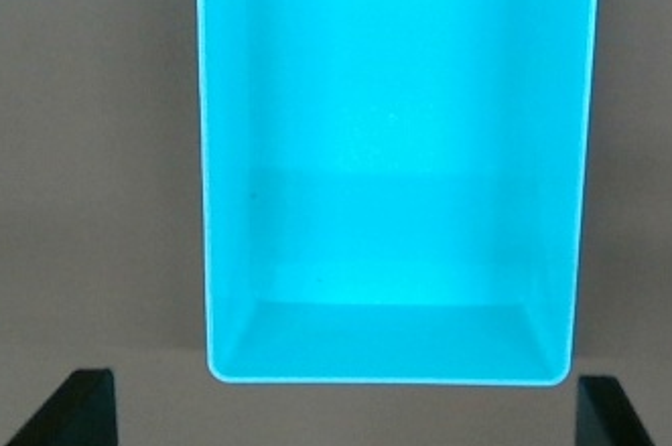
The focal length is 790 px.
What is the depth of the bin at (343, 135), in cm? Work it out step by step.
Real span ≈ 23.6 cm
Edges: (202, 133), (588, 139)
Span in the image = √((588 − 202)² + (139 − 133)²) = 386 px
Depth = focal length × real span ÷ span in the image = 790 × 23.6 ÷ 386 = 48.3 cm
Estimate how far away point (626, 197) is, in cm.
59.6
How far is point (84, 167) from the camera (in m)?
0.587
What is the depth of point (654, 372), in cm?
62.3
